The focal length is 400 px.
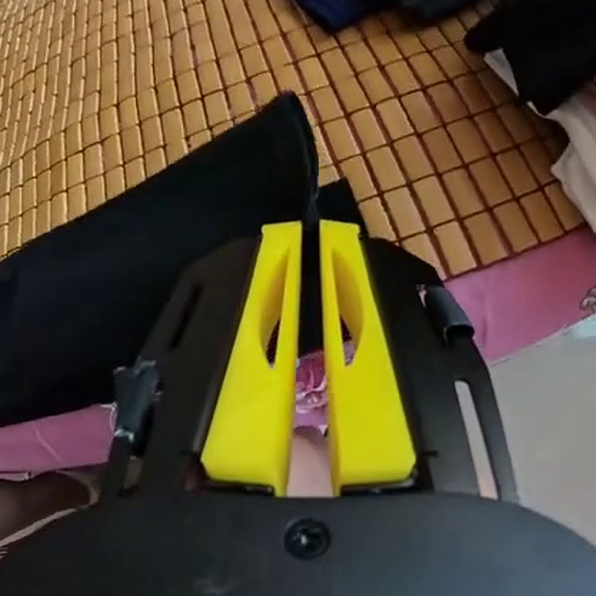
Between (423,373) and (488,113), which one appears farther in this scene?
(488,113)

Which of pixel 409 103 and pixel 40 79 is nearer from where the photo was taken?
pixel 409 103

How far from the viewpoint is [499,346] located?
0.301 meters

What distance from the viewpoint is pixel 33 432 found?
35.5cm

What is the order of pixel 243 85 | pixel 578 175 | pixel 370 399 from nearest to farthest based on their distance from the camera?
pixel 370 399
pixel 578 175
pixel 243 85

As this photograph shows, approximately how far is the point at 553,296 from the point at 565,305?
0.053ft

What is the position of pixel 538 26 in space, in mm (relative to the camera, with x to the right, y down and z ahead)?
(170, -181, 206)

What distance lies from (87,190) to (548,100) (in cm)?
42.3

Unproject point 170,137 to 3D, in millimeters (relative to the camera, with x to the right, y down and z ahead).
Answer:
(-127, -153, 360)

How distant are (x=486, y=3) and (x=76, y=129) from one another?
0.474m

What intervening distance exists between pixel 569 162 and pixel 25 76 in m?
0.683

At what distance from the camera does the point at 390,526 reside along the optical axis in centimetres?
5.1

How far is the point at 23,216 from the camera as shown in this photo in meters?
0.391

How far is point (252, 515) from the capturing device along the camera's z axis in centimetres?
5.3

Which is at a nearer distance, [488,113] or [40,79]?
[488,113]

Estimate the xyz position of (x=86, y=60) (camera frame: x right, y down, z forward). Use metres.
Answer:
(-0.280, -0.295, 0.416)

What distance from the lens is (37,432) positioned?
1.162 feet

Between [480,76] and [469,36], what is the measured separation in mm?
61

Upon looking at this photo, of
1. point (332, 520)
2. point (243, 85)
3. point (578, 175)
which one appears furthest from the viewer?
point (243, 85)

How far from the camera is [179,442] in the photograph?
0.218ft

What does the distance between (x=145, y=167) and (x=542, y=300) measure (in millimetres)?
376

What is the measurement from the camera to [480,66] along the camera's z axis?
30.2cm

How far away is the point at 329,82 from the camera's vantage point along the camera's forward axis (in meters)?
0.336
